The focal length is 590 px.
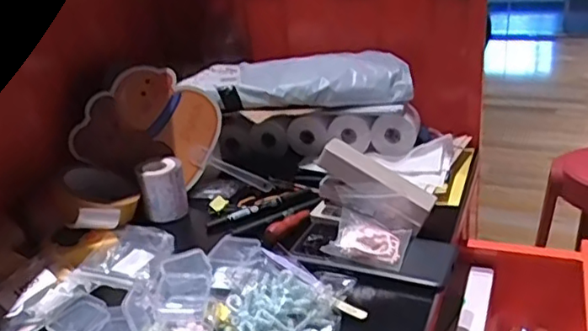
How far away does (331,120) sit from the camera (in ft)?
2.47

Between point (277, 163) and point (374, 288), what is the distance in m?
0.29

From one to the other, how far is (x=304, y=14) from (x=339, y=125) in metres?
0.21

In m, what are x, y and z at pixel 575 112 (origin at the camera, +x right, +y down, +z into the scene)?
(1.088, -0.205, 2.277)

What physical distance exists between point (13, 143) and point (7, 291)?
0.697ft

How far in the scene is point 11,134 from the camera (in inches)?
26.75

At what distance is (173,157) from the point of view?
0.71m

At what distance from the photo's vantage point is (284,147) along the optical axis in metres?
0.79

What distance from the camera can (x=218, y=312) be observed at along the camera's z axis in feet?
1.71

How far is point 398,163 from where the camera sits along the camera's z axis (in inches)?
28.34

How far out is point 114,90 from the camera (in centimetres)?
70.6

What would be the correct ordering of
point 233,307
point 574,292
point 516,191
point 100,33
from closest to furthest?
point 233,307 < point 574,292 < point 100,33 < point 516,191

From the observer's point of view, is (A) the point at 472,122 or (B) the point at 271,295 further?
(A) the point at 472,122

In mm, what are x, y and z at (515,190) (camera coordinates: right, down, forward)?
(722, 83, 1922)

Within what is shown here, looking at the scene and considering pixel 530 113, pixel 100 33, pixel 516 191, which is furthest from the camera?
pixel 530 113

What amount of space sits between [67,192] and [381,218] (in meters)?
0.33

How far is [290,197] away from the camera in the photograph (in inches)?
28.09

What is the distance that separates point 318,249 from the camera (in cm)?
58.1

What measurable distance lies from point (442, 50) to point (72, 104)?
1.623 ft

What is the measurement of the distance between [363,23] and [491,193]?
3.996 feet

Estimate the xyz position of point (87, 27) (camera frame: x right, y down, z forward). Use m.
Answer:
(-0.277, -0.185, 0.789)

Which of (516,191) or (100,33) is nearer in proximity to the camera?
(100,33)
